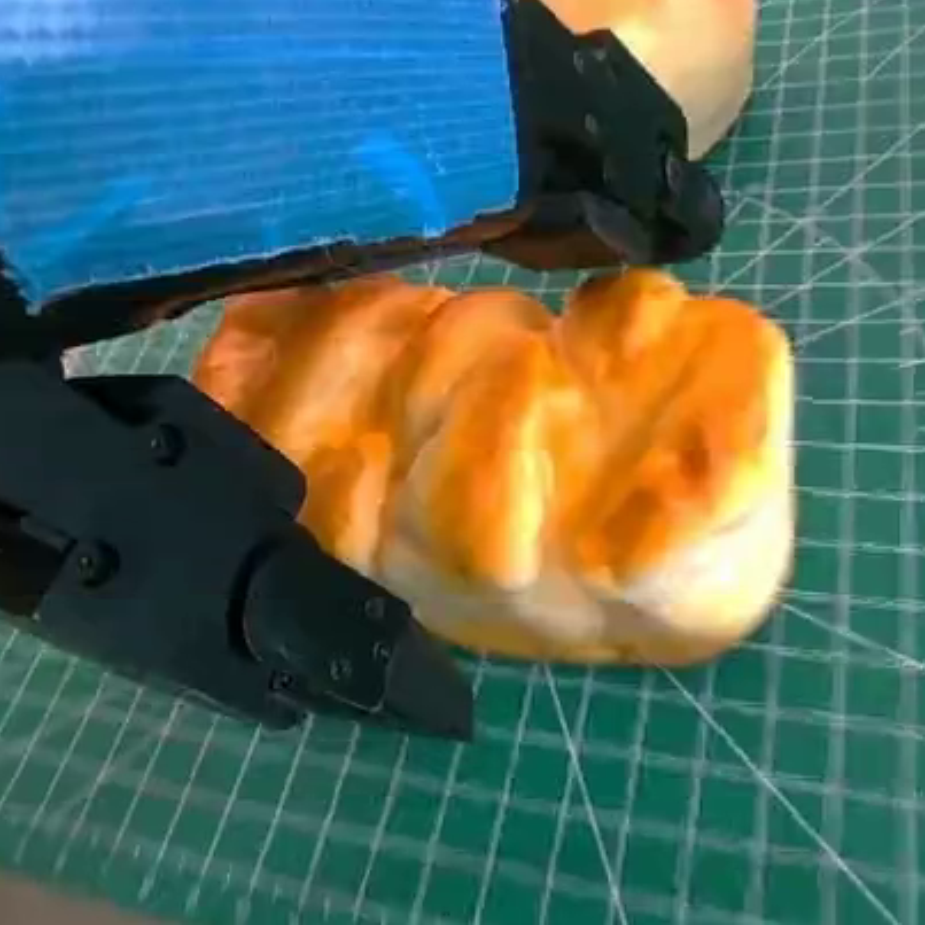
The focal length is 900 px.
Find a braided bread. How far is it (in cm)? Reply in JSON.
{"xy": [531, 455], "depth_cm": 12.9}
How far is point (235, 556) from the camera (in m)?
0.089
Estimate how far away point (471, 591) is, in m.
0.131
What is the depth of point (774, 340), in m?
0.128
